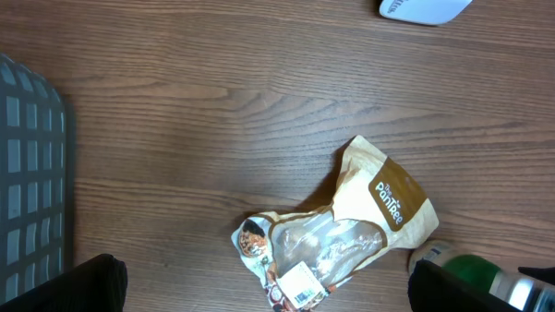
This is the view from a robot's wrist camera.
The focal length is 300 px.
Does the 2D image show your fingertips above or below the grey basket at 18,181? Below
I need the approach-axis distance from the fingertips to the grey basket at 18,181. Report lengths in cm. About 13.6 cm
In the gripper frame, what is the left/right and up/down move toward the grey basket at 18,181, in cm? 19.6 cm left and 4.2 cm down
